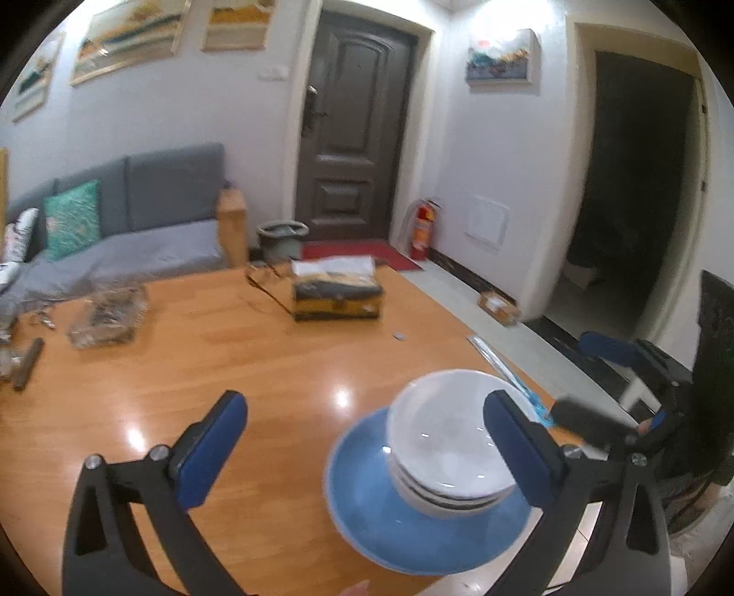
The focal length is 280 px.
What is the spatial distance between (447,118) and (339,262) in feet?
6.175

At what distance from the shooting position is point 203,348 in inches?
14.89

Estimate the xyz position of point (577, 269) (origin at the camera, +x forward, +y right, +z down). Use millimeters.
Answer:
(2299, 2190, -425)

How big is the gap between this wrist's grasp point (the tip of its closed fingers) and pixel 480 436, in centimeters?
14.1

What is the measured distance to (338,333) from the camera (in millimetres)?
463

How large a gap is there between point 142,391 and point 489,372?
52.1 centimetres

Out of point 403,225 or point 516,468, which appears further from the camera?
point 403,225

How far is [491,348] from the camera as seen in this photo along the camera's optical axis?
459mm

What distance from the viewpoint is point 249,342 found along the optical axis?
409 mm

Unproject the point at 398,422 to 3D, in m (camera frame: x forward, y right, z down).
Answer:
(0.200, 0.024, 0.085)

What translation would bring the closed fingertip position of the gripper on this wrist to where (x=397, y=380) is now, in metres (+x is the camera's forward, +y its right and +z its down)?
(0.254, 0.043, 0.063)

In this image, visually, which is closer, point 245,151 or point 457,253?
point 245,151

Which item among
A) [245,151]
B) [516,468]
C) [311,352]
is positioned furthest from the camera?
[245,151]

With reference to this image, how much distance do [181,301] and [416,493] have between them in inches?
20.81

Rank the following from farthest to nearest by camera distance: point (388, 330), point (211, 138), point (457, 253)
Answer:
point (457, 253), point (211, 138), point (388, 330)

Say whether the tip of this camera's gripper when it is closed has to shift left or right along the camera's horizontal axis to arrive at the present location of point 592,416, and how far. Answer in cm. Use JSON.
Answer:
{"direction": "right", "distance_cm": 11.6}

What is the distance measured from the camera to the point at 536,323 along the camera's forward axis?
4.964ft

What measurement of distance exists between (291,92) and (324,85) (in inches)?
13.58

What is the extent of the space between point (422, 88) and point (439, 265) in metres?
1.444

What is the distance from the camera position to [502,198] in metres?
1.486

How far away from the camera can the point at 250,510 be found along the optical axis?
0.197 meters

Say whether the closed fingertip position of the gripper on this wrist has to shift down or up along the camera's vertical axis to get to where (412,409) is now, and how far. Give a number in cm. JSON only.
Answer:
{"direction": "down", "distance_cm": 4.5}

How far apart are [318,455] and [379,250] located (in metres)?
2.066

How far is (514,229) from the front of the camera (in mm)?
1464

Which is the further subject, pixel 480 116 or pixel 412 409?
pixel 480 116

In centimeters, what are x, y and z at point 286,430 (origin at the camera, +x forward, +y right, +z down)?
(28.8, -9.1, 13.5)

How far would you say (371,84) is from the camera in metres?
1.607
